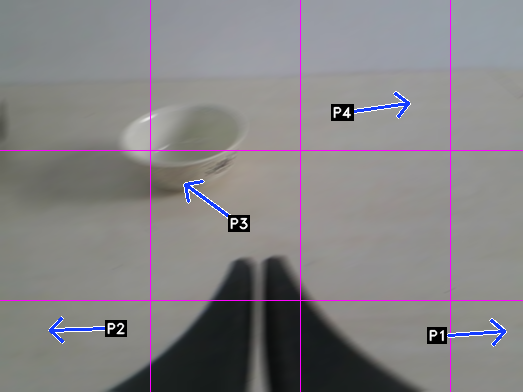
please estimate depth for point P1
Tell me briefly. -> That's 11.3 inches.
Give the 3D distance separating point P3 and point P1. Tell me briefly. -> They're about 11.4 inches apart.
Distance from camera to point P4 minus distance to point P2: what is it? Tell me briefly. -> The gap is 11.4 inches.
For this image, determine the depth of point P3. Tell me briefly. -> It's roughly 15.7 inches from the lens.
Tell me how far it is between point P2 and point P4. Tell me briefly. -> I get 20.3 inches.
